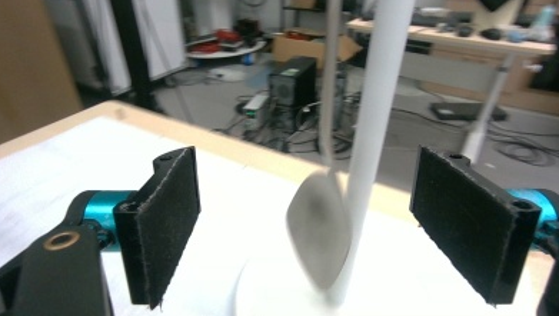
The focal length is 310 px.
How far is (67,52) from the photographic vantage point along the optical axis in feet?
6.67

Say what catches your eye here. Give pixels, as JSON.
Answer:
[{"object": "bowl", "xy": [319, 225]}]

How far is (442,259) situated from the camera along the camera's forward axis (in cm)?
37.5

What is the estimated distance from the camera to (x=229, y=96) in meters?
2.40

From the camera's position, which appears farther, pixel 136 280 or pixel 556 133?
pixel 556 133

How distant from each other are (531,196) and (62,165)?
630 mm

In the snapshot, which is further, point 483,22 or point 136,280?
point 483,22

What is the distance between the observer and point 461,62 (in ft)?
5.65

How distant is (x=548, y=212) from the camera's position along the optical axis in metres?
0.07

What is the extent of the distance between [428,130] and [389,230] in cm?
177.4

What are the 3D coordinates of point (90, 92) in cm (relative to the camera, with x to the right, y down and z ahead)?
(-134.3, -46.8, 216.2)

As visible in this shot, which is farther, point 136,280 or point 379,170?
point 379,170

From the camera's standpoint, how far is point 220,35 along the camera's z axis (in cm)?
292.6

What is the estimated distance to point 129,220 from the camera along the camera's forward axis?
0.07 meters

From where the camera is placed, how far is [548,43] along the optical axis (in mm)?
1192

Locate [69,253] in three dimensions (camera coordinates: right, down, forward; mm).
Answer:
(-39, 18, 57)

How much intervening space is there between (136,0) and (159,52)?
1024mm

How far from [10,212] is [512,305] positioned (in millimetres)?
640
